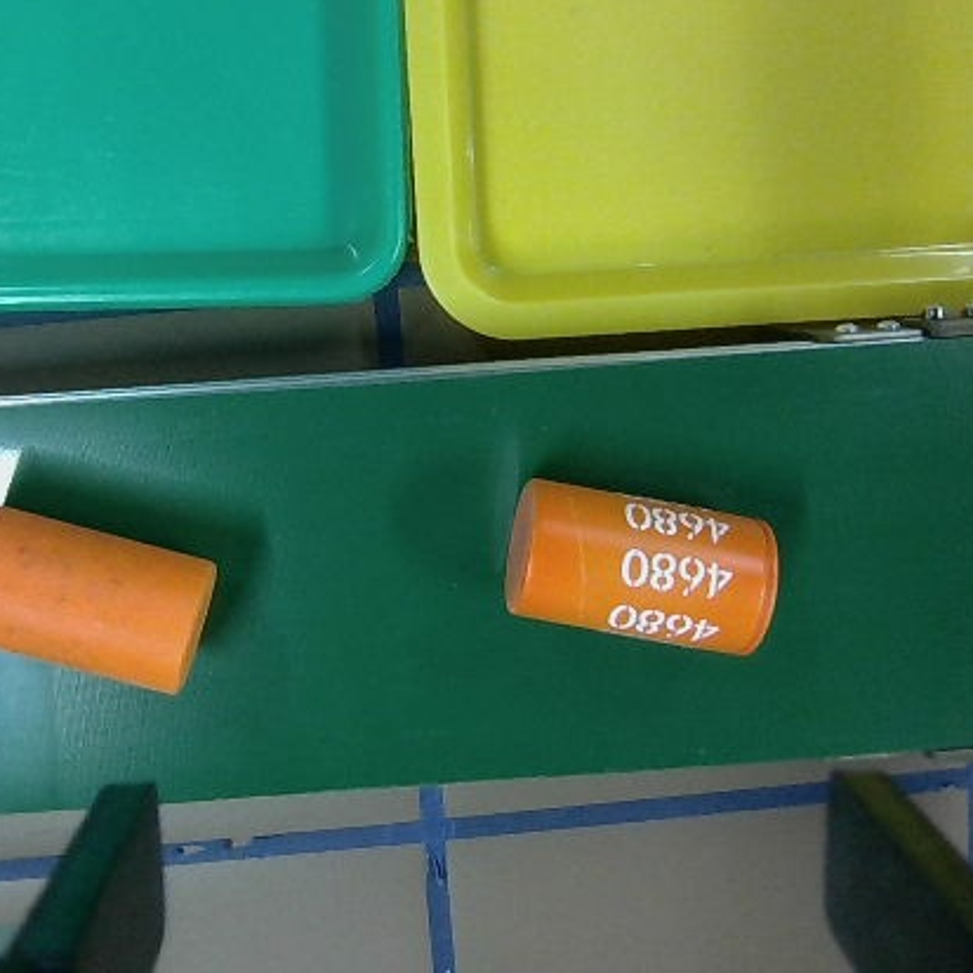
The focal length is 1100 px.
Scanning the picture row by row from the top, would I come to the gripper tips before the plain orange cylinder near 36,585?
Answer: no
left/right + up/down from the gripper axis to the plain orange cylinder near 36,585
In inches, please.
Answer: left by 5.3 in / down by 1.0 in
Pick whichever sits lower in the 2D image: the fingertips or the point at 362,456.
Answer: the fingertips
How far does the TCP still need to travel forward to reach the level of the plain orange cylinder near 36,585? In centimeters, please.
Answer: 20.4 cm
